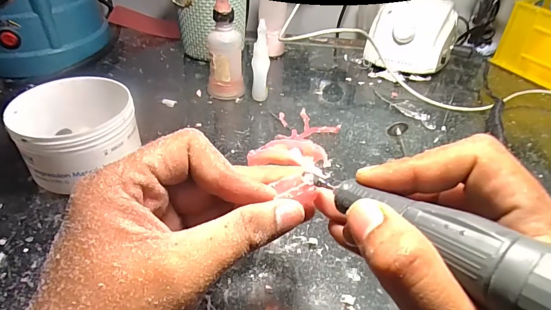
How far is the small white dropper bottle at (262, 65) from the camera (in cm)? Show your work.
Endpoints: (261, 18), (261, 102)
Actual size ≈ 9.2 cm
Size in pixels = 102 - 18 = 84 px
Focal length ≈ 370 px
Depth = focal length · actual size / size in pixels = 370 · 9.2 / 84 = 40.5 cm
